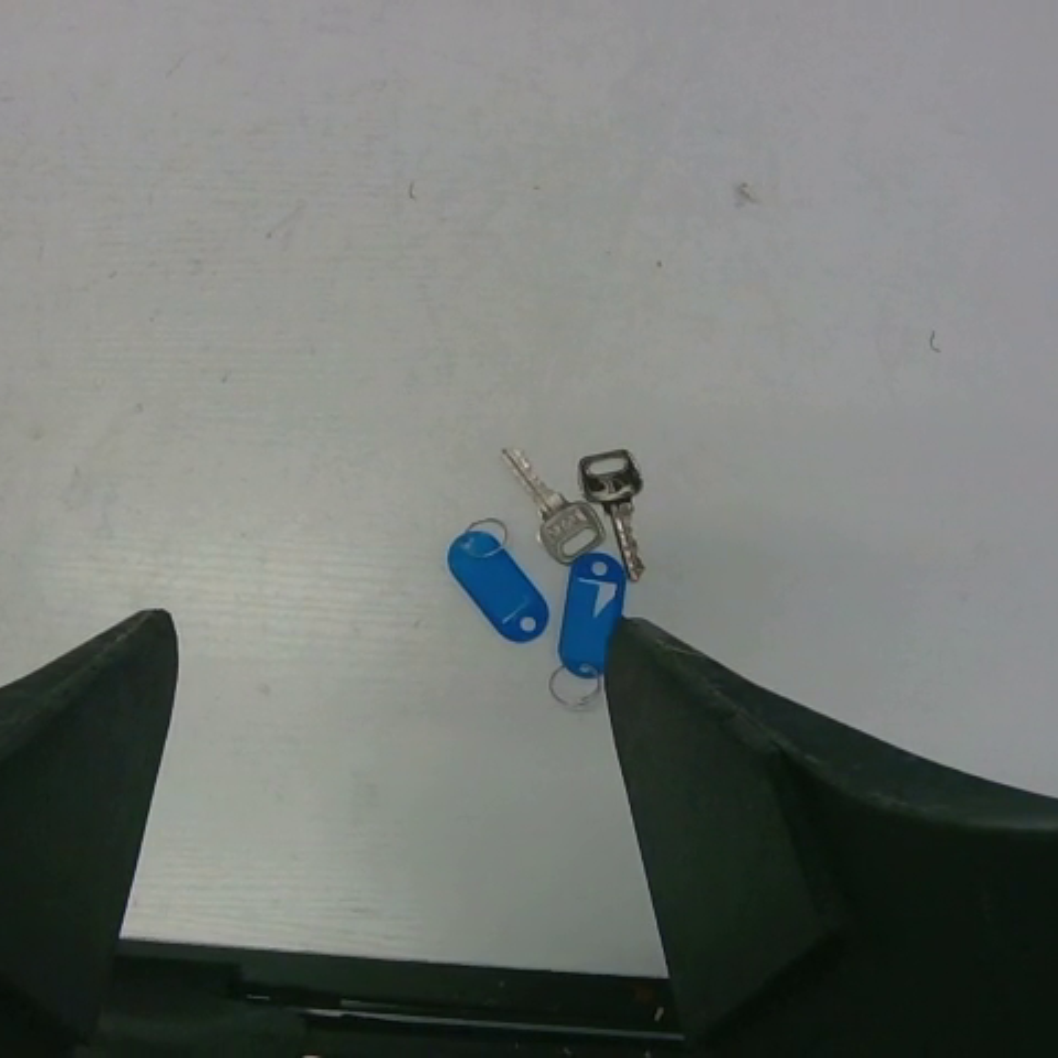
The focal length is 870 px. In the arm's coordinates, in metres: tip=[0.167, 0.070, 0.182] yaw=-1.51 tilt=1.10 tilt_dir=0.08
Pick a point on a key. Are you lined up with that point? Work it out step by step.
Key: pixel (609, 474)
Spot straight below the gripper: (417, 685)
Offset right in the picture: about 0.076 m
Offset up in the picture: about 0.083 m
Picture right, in the arm's axes = (cos(yaw), sin(yaw)) = (cos(-1.51), sin(-1.51)) = (0.061, -0.998)
Picture up, in the arm's axes = (-sin(yaw), cos(yaw)) = (0.998, 0.061)
Move = offset right * picture right + offset up * picture up = 0.076 * (0.061, -0.998) + 0.083 * (0.998, 0.061) = (0.087, -0.071) m
Target = tip + move = (0.167, 0.070) + (0.087, -0.071) = (0.254, -0.001) m
Length of the move = sqrt(0.087^2 + (-0.071)^2) = 0.112 m
Lined up (within 0.02 m)? 0.112 >= 0.02, so no
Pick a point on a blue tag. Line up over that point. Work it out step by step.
Blue tag: pixel (594, 605)
Spot straight below the gripper: (417, 685)
Offset right in the picture: about 0.067 m
Offset up in the picture: about 0.031 m
Picture right, in the arm's axes = (cos(yaw), sin(yaw)) = (cos(-1.51), sin(-1.51)) = (0.061, -0.998)
Picture up, in the arm's axes = (-sin(yaw), cos(yaw)) = (0.998, 0.061)
Move = offset right * picture right + offset up * picture up = 0.067 * (0.061, -0.998) + 0.031 * (0.998, 0.061) = (0.035, -0.065) m
Target = tip + move = (0.167, 0.070) + (0.035, -0.065) = (0.202, 0.005) m
Length of the move = sqrt(0.035^2 + (-0.065)^2) = 0.074 m
Lined up to begin with (within 0.02 m)? 0.074 >= 0.02, so no
